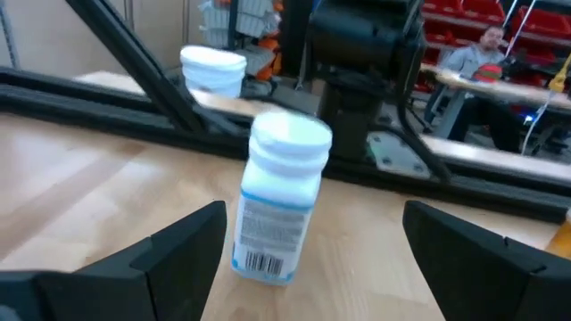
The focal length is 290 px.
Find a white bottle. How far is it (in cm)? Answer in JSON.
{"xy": [290, 137], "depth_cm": 12.4}
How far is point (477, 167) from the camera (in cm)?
29.9
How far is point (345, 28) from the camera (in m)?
0.21
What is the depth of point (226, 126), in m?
0.26
